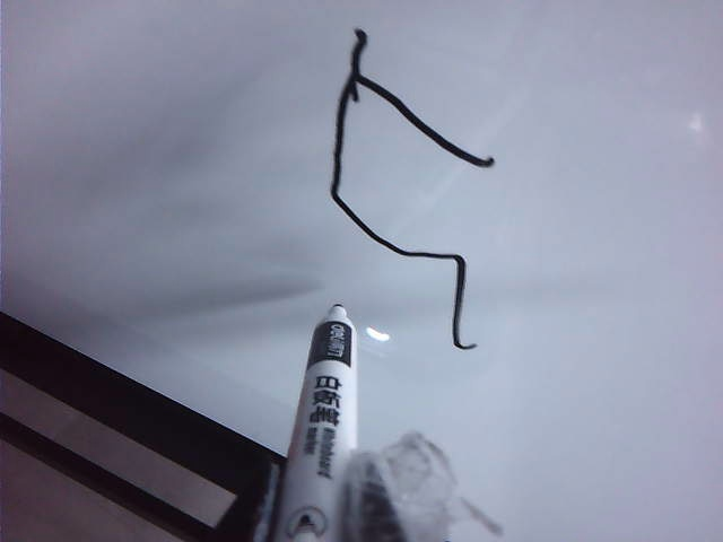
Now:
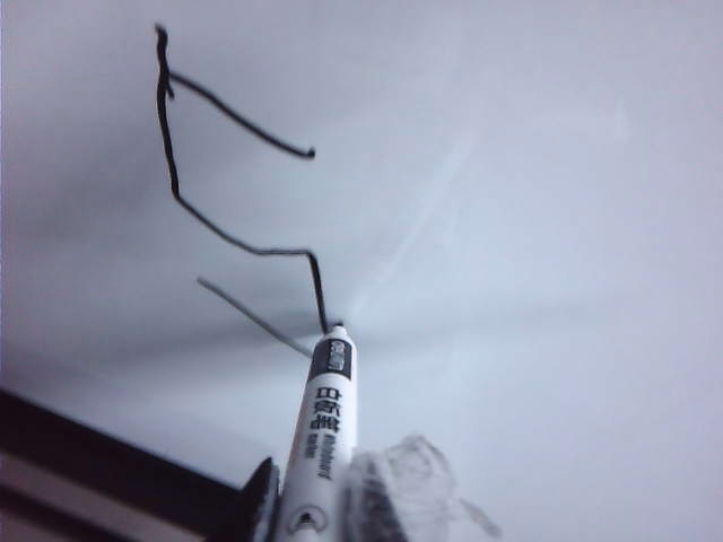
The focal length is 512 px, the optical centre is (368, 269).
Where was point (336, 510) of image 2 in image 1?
on the gripper
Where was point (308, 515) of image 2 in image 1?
on the gripper
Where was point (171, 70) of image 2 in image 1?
[361, 74]
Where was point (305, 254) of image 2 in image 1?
[453, 258]
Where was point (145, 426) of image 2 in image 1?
[240, 405]
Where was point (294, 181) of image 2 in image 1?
[459, 188]
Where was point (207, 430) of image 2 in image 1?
hidden
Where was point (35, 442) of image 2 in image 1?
[131, 412]
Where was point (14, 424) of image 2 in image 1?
[111, 393]
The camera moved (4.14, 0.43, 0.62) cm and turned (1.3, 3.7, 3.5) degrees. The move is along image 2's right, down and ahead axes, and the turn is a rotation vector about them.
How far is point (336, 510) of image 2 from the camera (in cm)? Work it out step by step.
In image 1: it moves with the camera, so can't triangulate
Depth by eye ≈ 8.1 cm
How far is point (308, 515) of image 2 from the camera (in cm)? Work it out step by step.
In image 1: it moves with the camera, so can't triangulate
Depth by eye ≈ 7.9 cm
